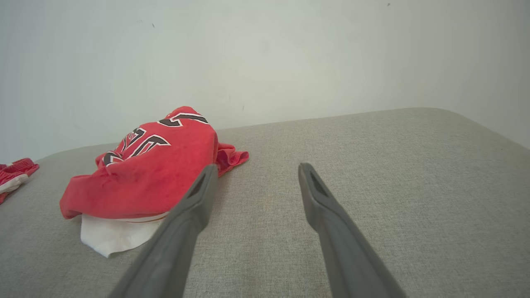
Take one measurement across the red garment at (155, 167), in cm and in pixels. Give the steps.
Real size ~ 16.0 cm
Edges: (85, 213), (213, 130)
Apparent size = sqrt((213 - 85)**2 + (213 - 130)**2) = 153 px
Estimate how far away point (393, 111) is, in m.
0.426
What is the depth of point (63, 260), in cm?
20.9
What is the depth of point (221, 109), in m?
0.606
